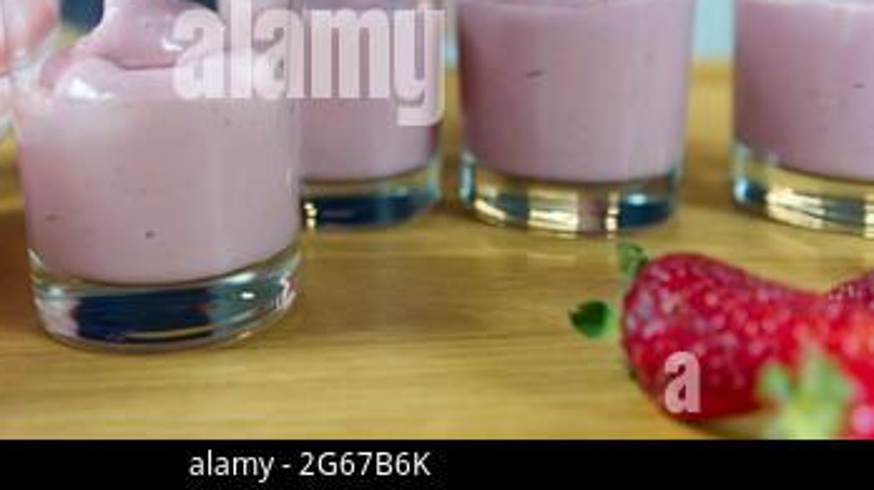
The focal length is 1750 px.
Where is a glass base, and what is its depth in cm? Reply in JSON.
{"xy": [164, 307], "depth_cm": 44.3}
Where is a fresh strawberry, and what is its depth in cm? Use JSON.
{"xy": [709, 330], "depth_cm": 39.7}
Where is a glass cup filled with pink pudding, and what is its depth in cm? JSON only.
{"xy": [159, 149], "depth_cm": 43.6}
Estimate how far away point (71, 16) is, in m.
0.455
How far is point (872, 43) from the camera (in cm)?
51.9
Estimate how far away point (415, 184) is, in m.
0.554
